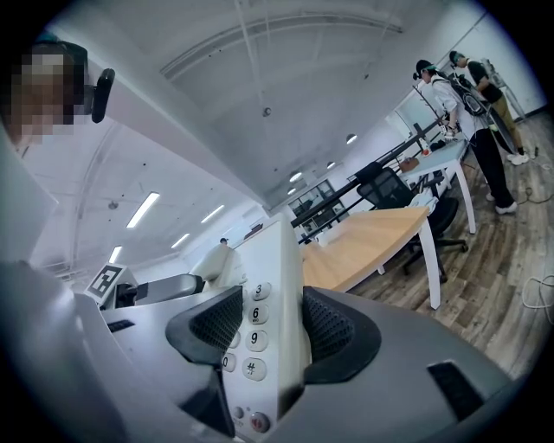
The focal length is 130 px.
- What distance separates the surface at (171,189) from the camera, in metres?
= 2.99
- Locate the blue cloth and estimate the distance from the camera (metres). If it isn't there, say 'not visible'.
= not visible
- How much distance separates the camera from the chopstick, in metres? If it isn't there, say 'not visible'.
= not visible
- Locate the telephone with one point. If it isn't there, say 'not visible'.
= (269,333)
